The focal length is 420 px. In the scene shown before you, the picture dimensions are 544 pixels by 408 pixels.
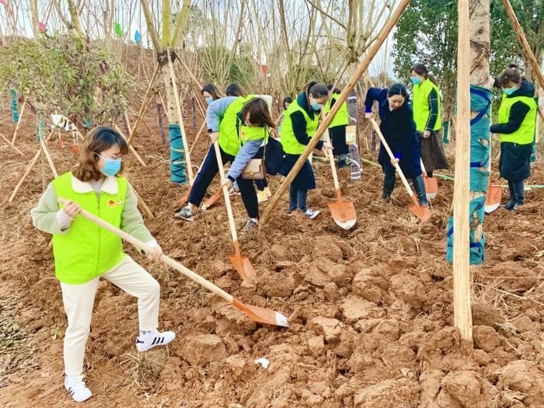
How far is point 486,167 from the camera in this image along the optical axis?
2623mm

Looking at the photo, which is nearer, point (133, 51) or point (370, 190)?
point (370, 190)

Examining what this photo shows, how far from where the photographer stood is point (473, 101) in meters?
2.48

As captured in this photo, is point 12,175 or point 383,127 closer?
point 383,127

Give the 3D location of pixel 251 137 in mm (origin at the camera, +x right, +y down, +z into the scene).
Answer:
(-185, -594, 3812)

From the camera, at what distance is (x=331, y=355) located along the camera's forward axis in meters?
2.16

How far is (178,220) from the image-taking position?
4.53 m

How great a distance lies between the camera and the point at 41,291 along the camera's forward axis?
336 cm

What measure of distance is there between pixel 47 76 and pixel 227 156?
1751mm

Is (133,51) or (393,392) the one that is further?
(133,51)

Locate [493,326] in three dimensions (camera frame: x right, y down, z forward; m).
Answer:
(1.10, 0.61, 2.12)

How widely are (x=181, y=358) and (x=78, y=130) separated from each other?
102 inches

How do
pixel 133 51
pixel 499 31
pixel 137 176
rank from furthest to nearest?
1. pixel 133 51
2. pixel 499 31
3. pixel 137 176

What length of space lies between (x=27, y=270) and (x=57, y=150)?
16.0ft

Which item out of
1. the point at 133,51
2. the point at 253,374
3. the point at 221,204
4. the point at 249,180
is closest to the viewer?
the point at 253,374

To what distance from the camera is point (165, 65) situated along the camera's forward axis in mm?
5160

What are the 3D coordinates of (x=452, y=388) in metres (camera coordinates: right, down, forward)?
(0.72, 0.74, 1.69)

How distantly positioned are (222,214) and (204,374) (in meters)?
2.53

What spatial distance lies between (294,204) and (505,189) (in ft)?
9.60

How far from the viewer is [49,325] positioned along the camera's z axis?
9.86ft

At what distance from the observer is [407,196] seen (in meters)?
4.86

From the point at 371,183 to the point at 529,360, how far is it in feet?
13.3

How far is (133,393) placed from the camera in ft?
7.32
